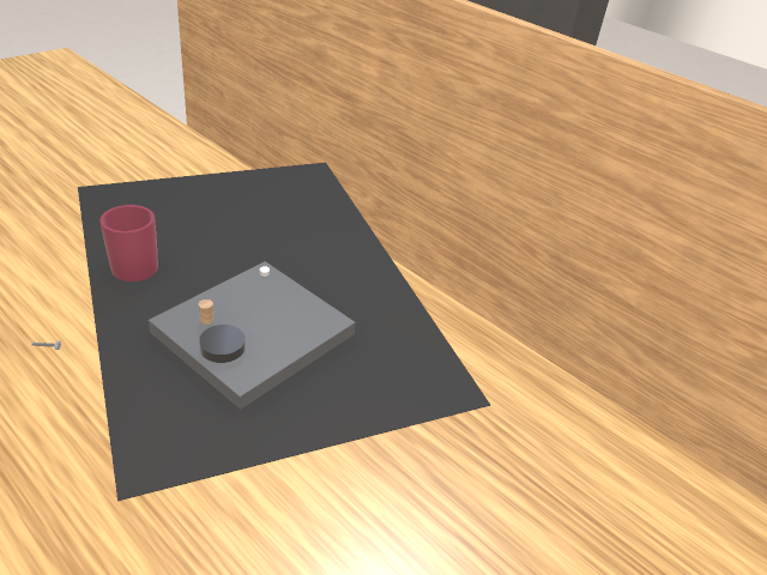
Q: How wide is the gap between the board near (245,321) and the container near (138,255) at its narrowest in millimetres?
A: 85
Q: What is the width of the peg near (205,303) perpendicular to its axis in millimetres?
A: 16
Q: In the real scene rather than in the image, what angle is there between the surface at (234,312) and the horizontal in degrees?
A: 0
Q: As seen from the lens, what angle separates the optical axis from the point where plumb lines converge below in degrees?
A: 52
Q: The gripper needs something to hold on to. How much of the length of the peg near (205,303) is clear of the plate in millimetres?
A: 24
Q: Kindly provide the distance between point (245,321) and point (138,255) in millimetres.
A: 164
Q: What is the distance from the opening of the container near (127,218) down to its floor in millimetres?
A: 67
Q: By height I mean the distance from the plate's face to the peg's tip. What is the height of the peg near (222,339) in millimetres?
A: 12
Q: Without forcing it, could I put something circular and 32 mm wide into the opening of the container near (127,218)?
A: Yes
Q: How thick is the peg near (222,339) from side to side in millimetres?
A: 48
